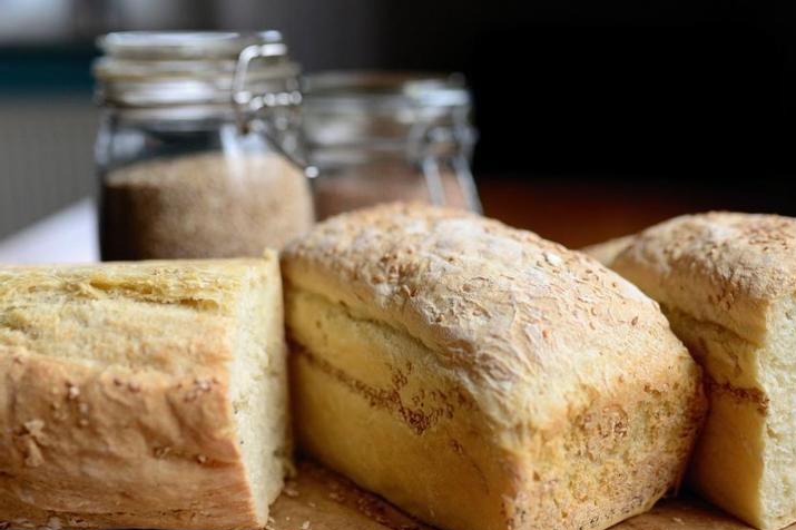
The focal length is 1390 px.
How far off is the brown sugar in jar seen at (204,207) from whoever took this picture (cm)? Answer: 69.0 cm
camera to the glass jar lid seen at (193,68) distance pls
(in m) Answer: 0.698 m
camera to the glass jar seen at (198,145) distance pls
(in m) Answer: 0.712 m
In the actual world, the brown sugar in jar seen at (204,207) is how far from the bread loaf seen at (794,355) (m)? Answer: 0.297 m
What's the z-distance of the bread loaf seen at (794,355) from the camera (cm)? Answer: 58.6 cm
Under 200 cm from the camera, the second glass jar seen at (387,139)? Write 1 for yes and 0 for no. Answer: 1
